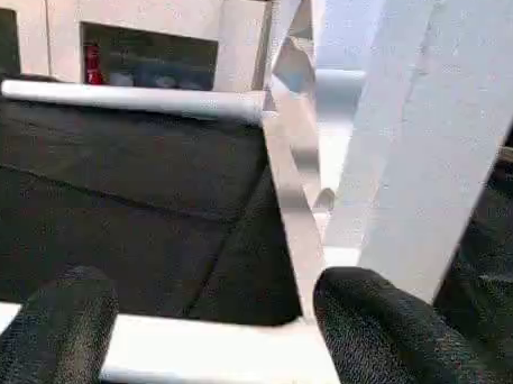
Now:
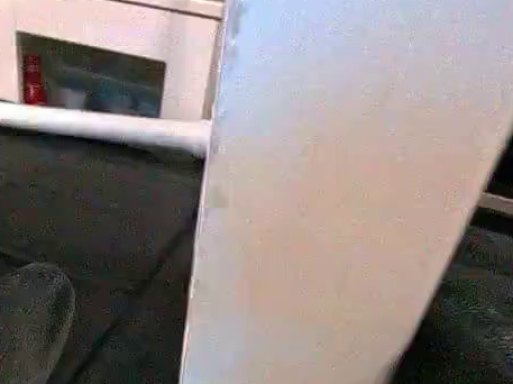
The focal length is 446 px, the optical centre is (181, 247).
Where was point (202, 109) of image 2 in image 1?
[252, 81]
